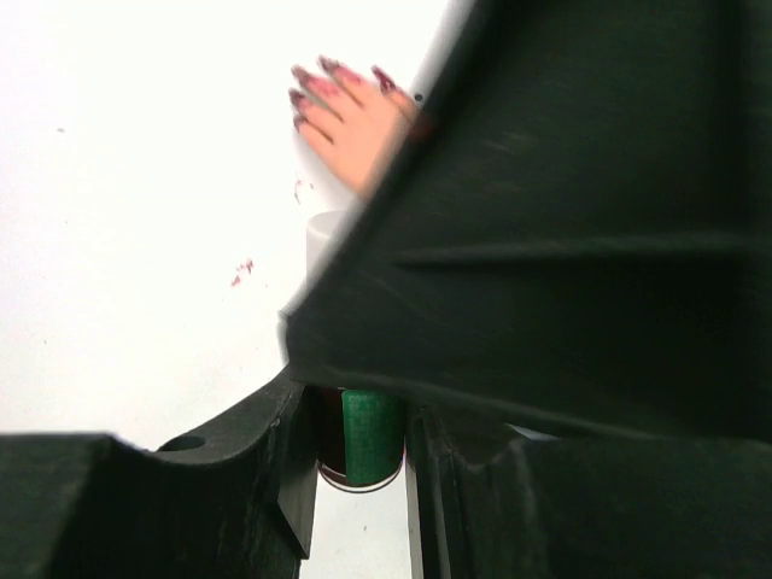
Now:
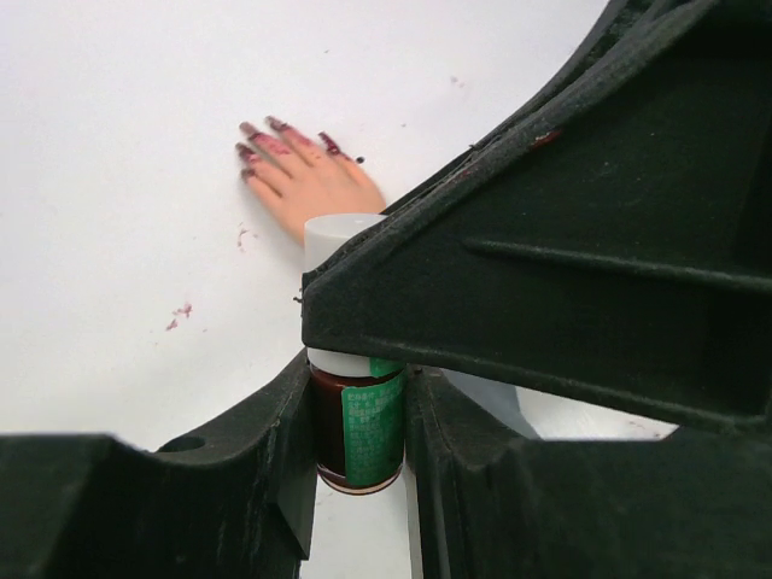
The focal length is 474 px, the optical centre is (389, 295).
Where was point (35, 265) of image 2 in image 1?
[114, 228]
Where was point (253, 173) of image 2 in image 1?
[305, 119]
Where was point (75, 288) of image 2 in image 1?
[148, 248]
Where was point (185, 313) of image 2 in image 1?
[247, 268]
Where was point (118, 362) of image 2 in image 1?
[190, 317]
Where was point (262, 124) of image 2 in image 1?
[314, 65]
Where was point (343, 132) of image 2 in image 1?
[399, 63]
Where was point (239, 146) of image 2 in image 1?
[291, 91]
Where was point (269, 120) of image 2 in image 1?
[321, 59]
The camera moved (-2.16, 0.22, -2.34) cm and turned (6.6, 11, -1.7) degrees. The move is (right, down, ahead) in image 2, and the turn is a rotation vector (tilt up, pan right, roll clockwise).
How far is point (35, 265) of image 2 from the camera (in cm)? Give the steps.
Same point in image 1: (114, 228)
Lens distortion: small
Corrected for the turn = (114, 228) rotated by (-6.6, -11, 1.7) degrees = (-19, 267)
Shift in x = -19 - 35 = -54 px
Pixels from centre = -19 - 389 = -408 px
Depth = (focal length · move right - pixels from centre · move ahead) / shift = (474 · (-2.16) - (-408) · (-2.34)) / (-54) = (-1023.84 - 954.72) / (-54) = -1978.56 / (-54) = 36.6 cm
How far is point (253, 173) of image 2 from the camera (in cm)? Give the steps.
Same point in image 1: (305, 119)
Lens distortion: small
Corrected for the turn = (305, 119) rotated by (-6.6, -11, 1.7) degrees = (216, 168)
Shift in x = 216 - 253 = -37 px
Pixels from centre = 216 - 389 = -173 px
Depth = (focal length · move right - pixels from centre · move ahead) / shift = (474 · (-2.16) - (-173) · (-2.34)) / (-37) = (-1023.84 - 404.82) / (-37) = -1428.66 / (-37) = 38.6 cm
